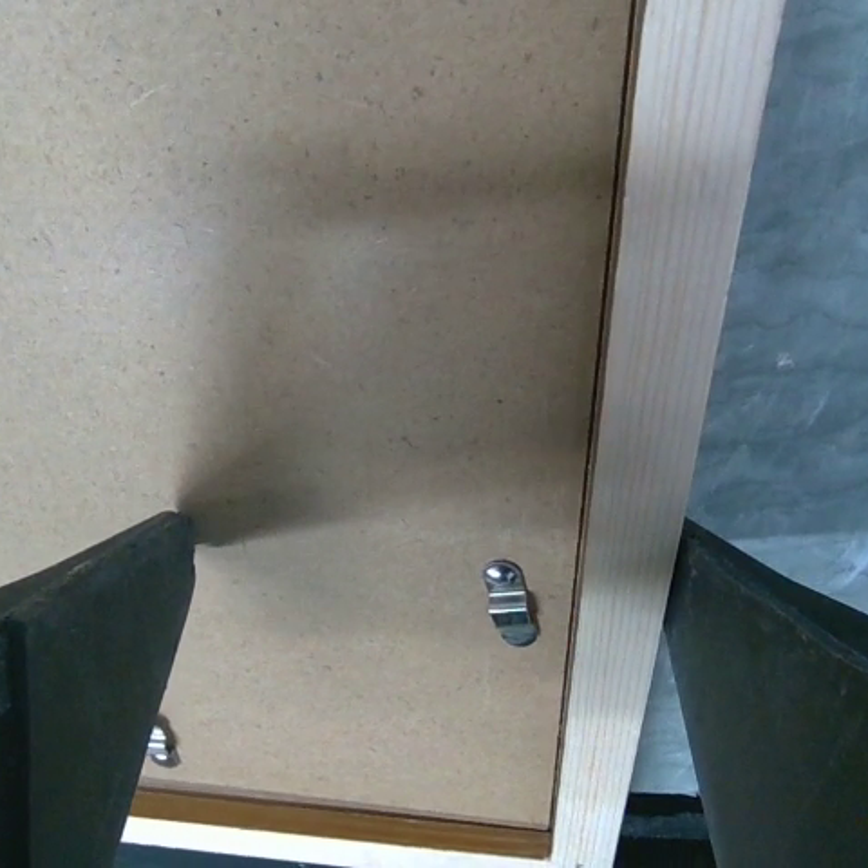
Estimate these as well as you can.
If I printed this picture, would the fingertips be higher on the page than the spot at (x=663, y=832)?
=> Yes.
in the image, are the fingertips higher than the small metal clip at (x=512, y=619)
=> Yes.
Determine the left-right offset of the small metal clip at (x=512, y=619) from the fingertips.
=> About 0.018 m right.
